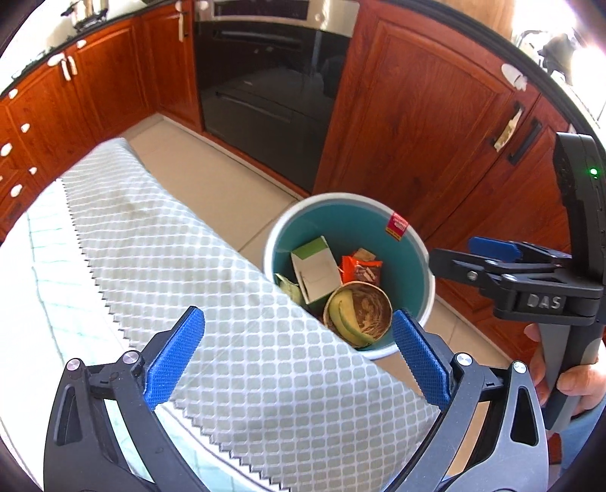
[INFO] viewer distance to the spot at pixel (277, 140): 68.7 cm
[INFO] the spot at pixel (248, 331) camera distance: 17.3 cm
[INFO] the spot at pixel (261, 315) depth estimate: 18.1 cm
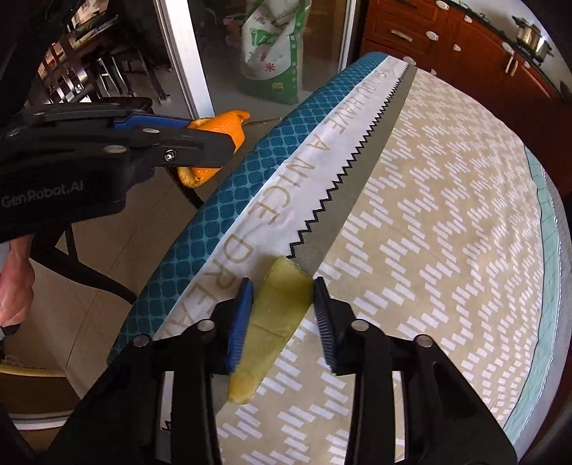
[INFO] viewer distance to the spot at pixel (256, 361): 10.1 cm
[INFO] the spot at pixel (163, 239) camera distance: 73.7 cm
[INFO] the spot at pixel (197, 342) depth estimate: 6.2 cm
